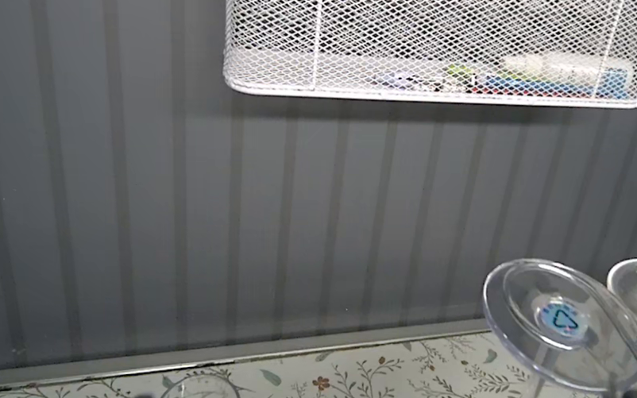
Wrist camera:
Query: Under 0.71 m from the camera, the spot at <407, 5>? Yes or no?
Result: Yes
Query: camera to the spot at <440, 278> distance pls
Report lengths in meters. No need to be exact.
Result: 0.73 m
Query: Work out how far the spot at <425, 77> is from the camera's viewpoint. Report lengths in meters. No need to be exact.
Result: 0.43 m
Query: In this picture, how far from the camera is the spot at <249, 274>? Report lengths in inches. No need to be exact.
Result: 26 in
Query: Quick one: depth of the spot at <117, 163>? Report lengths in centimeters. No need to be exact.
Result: 57 cm
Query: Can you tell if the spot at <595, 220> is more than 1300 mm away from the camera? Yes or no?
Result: No
